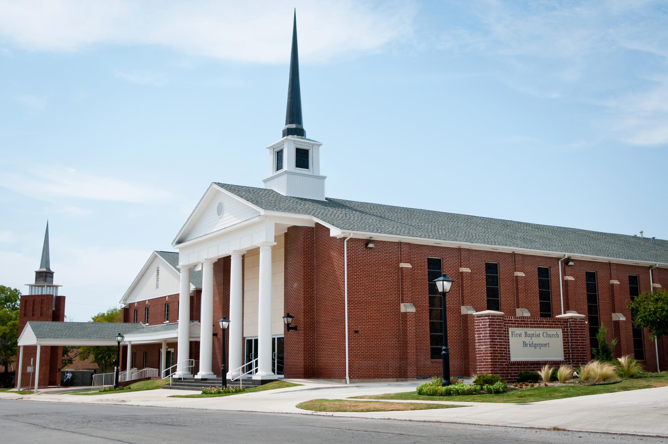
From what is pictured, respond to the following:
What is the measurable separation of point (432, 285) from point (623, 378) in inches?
427

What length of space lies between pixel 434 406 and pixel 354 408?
2115mm

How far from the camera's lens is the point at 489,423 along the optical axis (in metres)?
13.6

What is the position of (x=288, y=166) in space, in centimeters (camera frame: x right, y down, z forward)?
(-245, -300, 3603)

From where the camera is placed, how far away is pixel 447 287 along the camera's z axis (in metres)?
20.9

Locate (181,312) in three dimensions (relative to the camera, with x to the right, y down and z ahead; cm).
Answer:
(-861, 510, 3781)

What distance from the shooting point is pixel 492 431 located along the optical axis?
12.4 metres

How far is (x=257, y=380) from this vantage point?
29.4 meters

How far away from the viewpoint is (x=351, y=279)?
1166 inches

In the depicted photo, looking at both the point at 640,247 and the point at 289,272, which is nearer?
the point at 289,272

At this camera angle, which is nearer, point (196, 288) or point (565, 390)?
point (565, 390)

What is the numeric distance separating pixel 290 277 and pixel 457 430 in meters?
20.8

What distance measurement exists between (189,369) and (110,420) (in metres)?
24.3

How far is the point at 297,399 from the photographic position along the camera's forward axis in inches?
890

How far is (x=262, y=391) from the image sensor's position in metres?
27.1

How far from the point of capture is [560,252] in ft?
118

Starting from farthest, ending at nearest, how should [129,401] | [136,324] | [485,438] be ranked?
[136,324] → [129,401] → [485,438]

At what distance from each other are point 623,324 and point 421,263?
14.1 m

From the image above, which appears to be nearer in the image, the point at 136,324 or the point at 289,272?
the point at 289,272

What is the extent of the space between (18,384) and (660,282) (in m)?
45.4

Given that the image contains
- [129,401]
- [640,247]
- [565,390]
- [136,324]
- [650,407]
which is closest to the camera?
[650,407]

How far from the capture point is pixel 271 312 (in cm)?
3056

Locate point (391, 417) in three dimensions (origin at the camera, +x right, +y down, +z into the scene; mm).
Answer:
(1351, 4563, 15602)
